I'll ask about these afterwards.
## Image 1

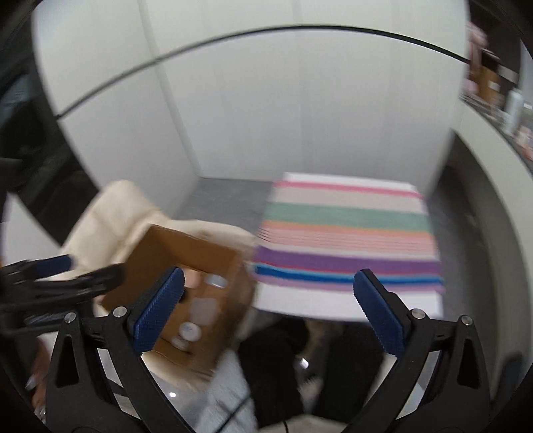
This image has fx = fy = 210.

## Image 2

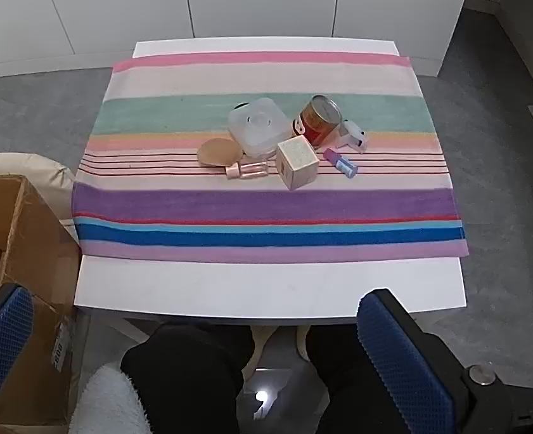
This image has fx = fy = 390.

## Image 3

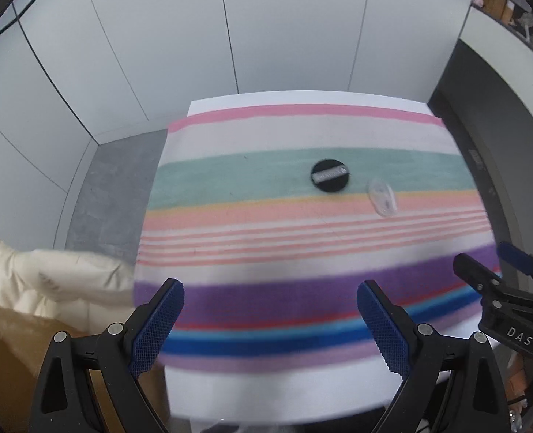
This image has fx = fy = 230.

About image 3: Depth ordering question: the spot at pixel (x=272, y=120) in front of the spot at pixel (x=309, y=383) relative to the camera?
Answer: no
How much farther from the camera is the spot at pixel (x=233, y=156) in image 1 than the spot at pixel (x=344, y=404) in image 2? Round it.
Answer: 99 centimetres
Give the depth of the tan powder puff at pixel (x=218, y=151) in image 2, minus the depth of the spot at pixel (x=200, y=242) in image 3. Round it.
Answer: 31 centimetres
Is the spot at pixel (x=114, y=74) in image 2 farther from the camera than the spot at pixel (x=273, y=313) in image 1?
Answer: yes
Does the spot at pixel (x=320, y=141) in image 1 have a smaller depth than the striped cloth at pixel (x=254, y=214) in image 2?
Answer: no
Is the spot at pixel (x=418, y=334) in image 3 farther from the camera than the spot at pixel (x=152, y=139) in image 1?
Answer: no
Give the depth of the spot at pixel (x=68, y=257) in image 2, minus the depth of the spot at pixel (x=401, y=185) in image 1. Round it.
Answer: -23 centimetres
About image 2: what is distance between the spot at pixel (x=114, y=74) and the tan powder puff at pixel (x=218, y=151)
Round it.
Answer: 29 centimetres
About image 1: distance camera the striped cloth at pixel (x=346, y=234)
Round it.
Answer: 61 centimetres
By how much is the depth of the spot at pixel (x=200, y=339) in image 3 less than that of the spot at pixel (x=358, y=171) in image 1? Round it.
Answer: 98 centimetres
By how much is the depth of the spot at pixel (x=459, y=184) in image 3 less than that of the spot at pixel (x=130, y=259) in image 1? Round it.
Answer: 16 centimetres
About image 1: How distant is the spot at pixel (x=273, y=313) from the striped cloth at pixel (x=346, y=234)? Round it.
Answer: 33 centimetres
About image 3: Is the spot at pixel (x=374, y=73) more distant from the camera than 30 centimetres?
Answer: yes
